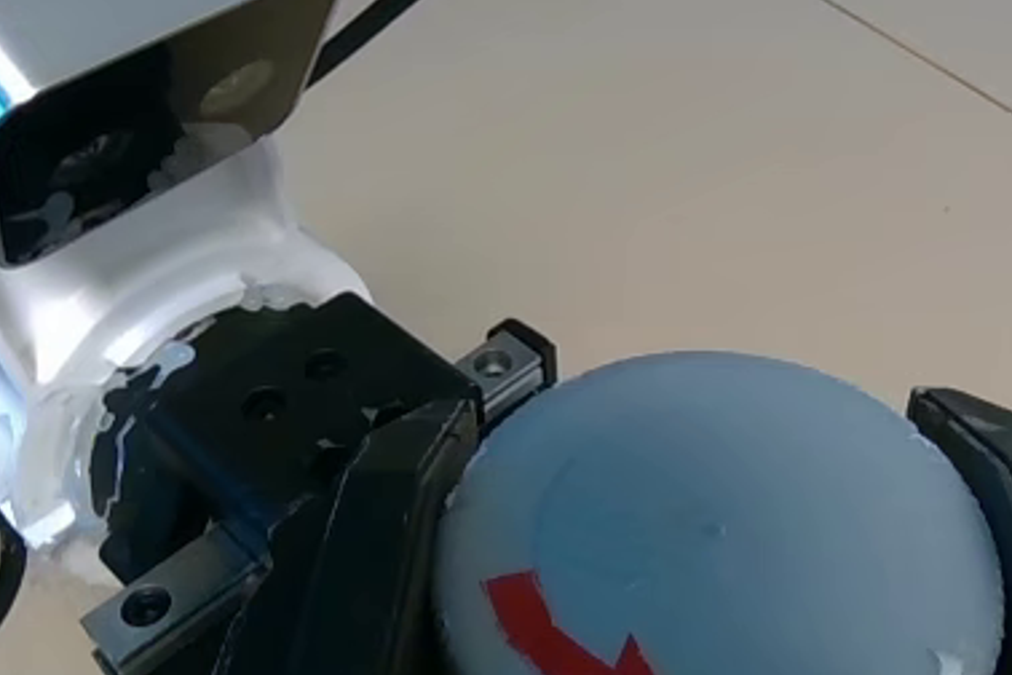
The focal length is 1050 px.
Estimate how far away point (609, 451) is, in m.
0.102
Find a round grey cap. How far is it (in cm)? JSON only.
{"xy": [721, 612], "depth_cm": 8.9}
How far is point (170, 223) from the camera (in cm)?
13.6
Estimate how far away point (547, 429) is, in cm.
10.4
